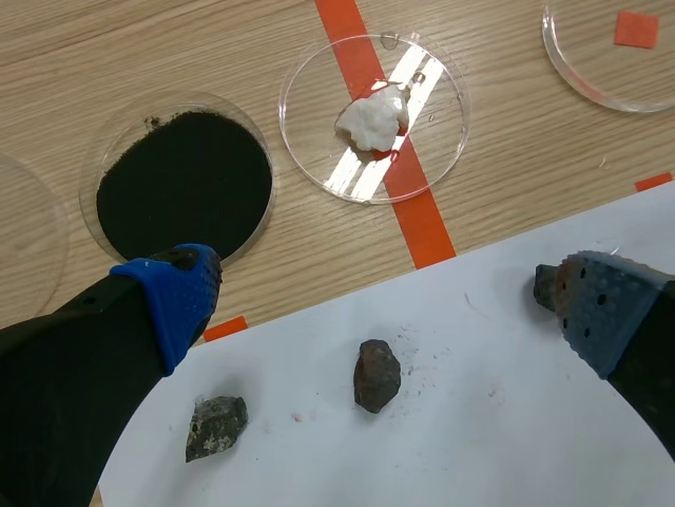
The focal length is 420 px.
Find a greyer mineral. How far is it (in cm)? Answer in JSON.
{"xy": [216, 426], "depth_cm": 15.9}
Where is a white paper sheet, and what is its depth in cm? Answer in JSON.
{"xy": [475, 445], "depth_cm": 17.9}
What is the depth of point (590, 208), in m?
0.20
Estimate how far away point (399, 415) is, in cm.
18.1
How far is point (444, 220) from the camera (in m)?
0.20
